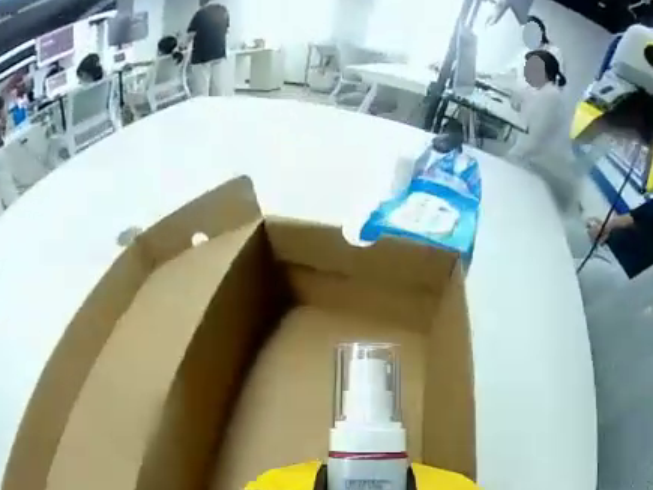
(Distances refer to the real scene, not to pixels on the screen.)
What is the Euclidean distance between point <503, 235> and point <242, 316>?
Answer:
approx 0.396 metres
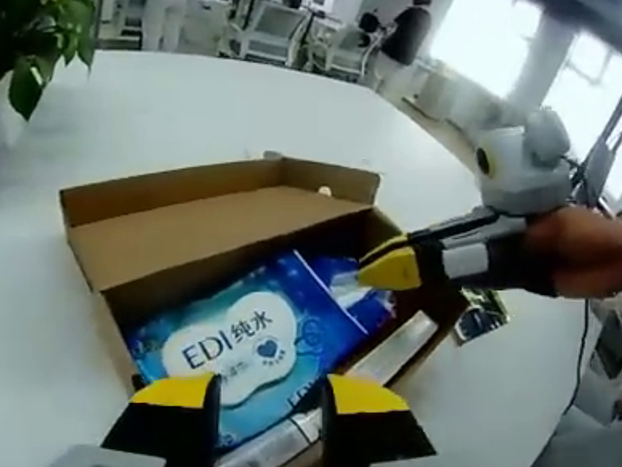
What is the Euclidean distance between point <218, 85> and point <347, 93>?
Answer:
approx 0.477 metres
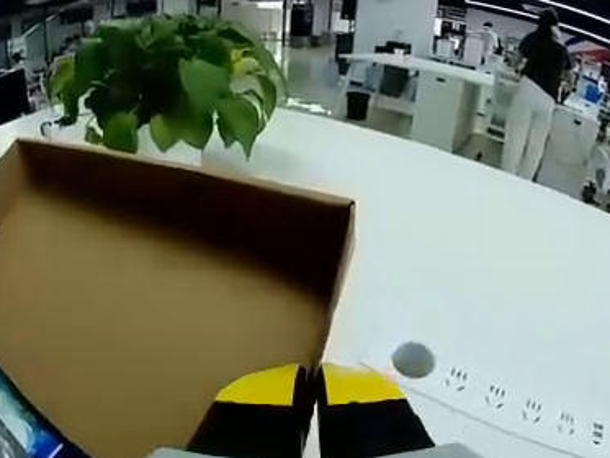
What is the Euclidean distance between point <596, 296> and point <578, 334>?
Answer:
approx 0.099 metres
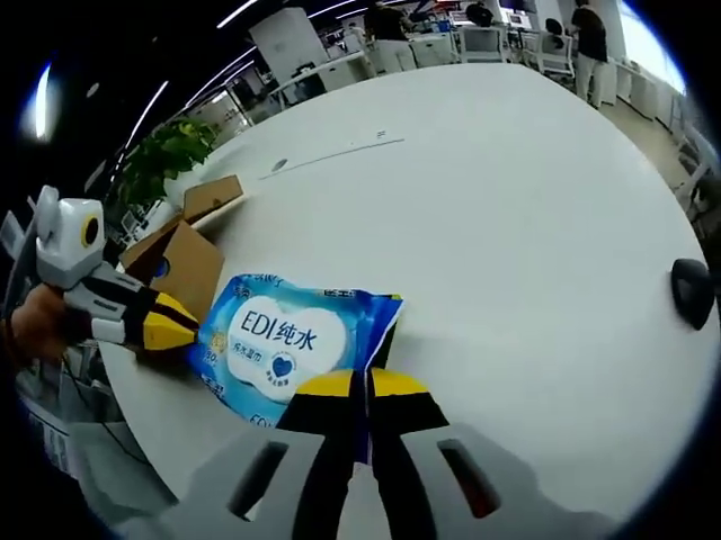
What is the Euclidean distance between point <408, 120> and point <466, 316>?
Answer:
approx 0.349 metres
